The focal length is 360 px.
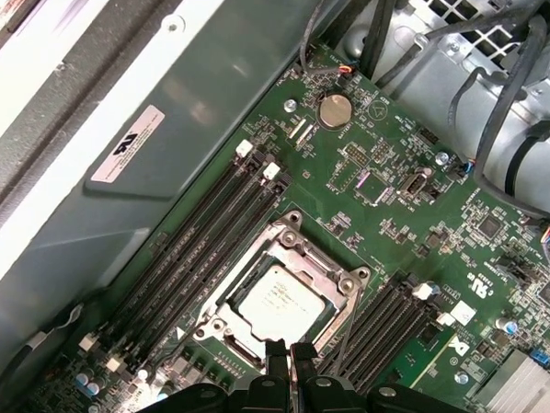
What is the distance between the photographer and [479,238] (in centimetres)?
23.1

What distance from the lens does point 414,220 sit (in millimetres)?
230

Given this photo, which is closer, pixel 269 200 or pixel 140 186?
pixel 140 186

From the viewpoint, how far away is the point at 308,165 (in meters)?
0.228

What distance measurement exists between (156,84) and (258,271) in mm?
161

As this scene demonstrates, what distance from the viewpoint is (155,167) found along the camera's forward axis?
0.511ft

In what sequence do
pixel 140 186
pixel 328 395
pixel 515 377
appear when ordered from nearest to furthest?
1. pixel 328 395
2. pixel 140 186
3. pixel 515 377

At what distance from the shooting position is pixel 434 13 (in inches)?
9.26

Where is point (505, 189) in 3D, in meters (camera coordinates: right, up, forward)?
(0.150, 0.011, 0.238)

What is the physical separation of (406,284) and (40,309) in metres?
0.195

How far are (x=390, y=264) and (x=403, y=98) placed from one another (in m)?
0.110

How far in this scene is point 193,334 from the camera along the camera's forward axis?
0.735 feet

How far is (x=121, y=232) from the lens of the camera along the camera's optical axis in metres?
0.179

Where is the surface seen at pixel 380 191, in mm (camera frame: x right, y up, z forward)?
(66, 9, 229)

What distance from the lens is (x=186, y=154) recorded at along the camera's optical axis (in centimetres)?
18.1

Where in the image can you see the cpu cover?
(345, 286)

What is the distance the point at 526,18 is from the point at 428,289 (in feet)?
0.475

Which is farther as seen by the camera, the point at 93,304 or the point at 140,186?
the point at 93,304
